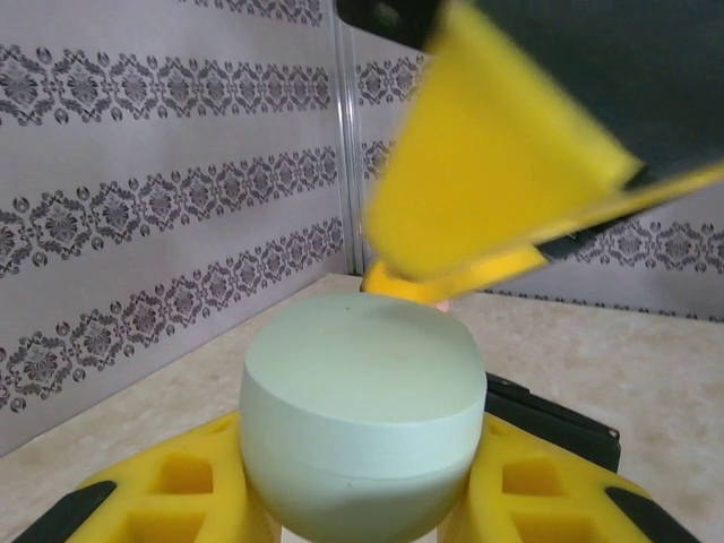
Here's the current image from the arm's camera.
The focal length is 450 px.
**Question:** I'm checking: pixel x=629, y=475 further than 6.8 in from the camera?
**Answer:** Yes

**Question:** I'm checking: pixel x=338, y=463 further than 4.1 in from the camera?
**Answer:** No

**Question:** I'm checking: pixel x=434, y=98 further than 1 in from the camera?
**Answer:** Yes

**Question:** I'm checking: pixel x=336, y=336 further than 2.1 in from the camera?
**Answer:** Yes

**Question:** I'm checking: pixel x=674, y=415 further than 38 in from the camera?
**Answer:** No

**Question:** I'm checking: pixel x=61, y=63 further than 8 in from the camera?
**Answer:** Yes

